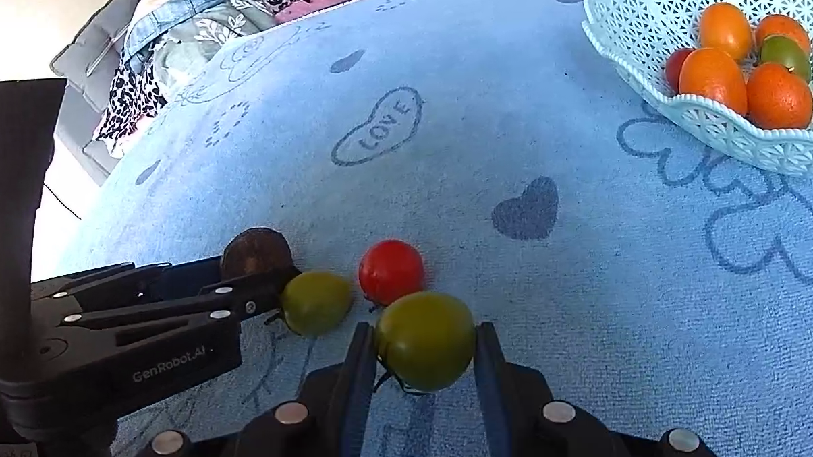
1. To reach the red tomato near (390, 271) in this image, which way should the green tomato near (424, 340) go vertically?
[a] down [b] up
[b] up
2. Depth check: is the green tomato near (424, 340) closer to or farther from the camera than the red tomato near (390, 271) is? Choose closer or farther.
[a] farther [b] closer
[b] closer
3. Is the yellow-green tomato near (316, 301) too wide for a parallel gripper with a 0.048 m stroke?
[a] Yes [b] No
[b] No
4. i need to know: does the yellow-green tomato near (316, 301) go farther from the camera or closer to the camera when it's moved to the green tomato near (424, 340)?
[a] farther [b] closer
[b] closer
